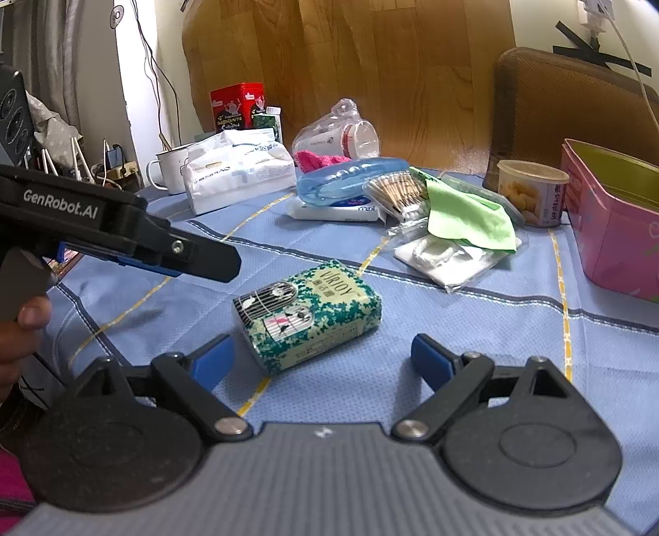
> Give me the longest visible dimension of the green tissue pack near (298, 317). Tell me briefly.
Maybe 7.4 centimetres.
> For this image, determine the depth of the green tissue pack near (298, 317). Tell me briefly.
Estimated at 16.2 centimetres.
